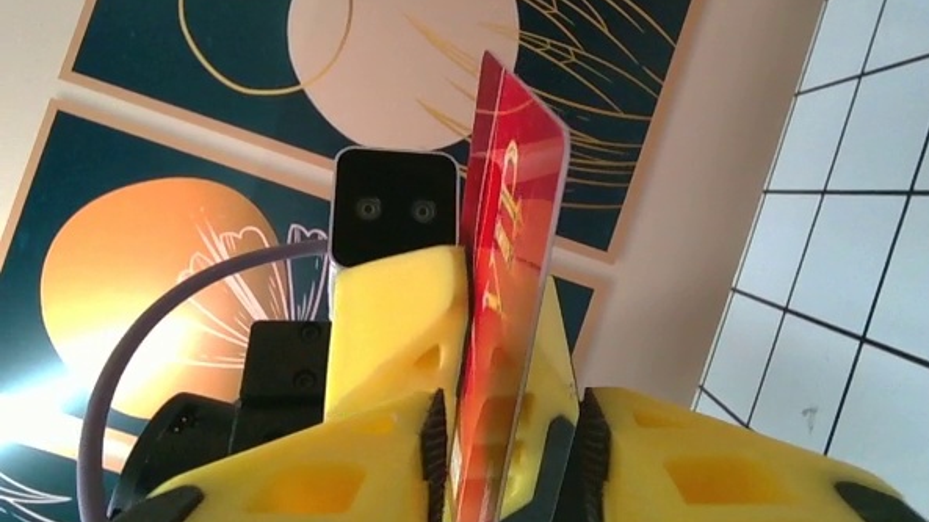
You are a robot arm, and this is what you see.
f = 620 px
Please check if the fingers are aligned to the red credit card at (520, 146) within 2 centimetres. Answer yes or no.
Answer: No
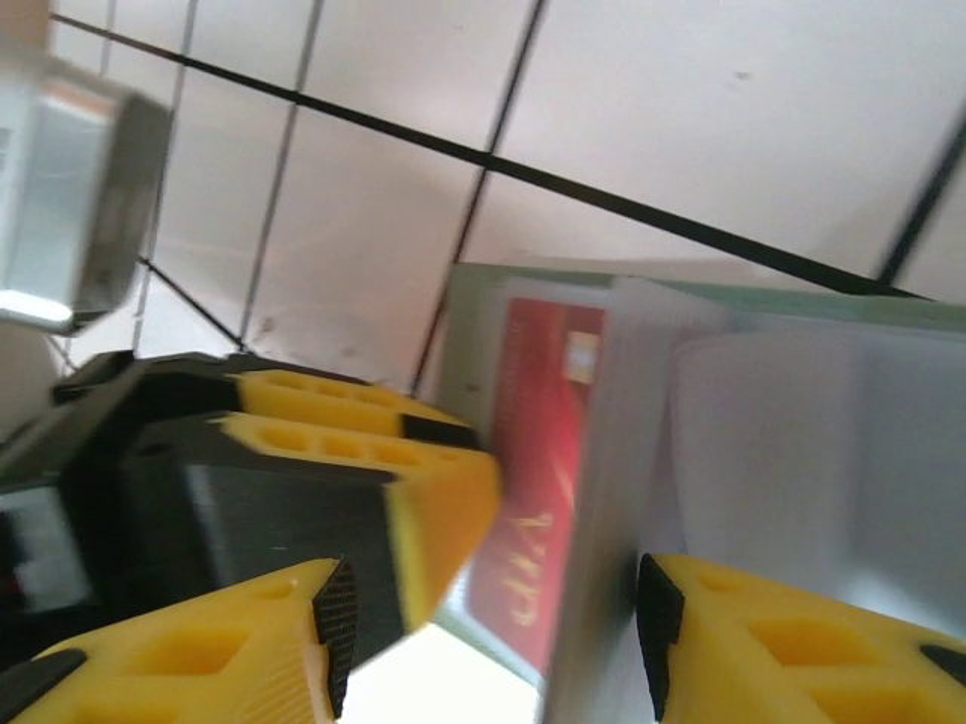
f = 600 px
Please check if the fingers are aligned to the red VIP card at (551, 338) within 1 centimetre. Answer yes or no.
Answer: No
